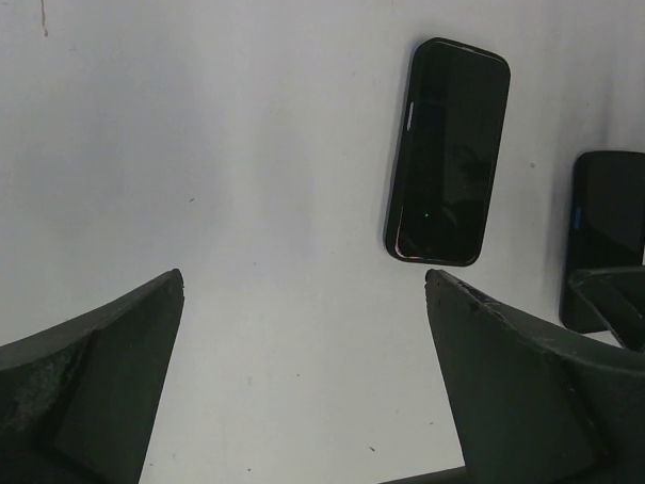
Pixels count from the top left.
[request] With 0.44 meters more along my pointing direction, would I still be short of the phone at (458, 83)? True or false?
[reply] false
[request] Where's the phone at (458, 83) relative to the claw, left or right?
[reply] right
